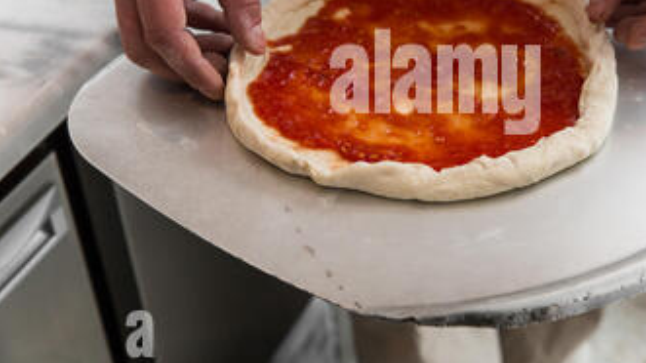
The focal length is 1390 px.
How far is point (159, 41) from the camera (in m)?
1.012
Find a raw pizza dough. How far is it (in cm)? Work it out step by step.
Pixel: (424, 174)
Endpoints: (225, 92), (615, 84)
Apparent size = √((615 − 225)² + (92 − 84)²) = 390 px
Physical size ≈ 28.5 cm
Distance = focal length × physical size ÷ apparent size = 1390 × 28.5 ÷ 390 = 101.6 cm
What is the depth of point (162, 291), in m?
1.217
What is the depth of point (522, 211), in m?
0.974
